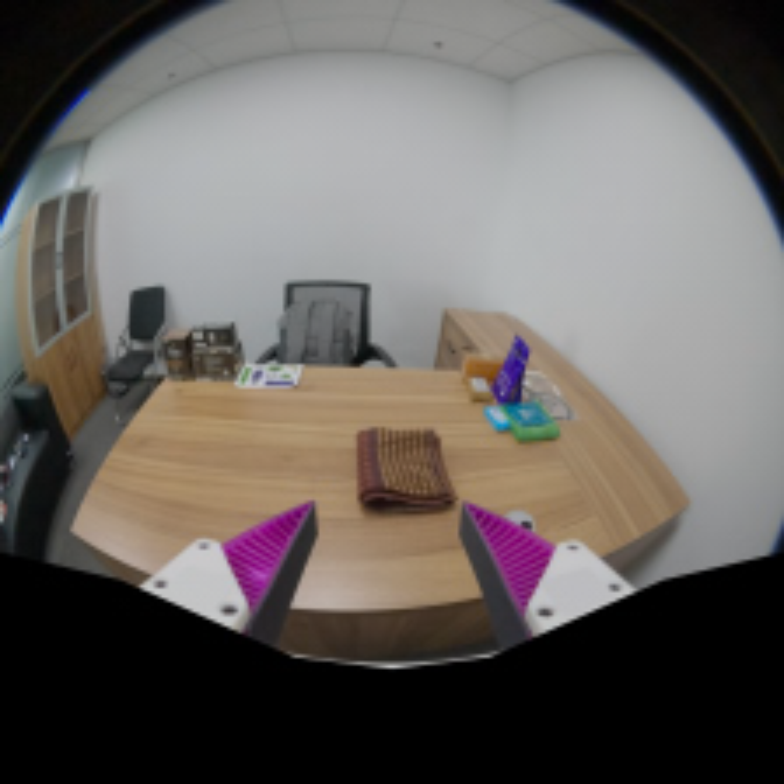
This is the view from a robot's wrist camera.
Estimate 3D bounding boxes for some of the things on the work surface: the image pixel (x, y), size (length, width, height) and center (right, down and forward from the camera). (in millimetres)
1. brown folded cloth: [397, 470], [172, 171, 55], [23, 148, 576] mm

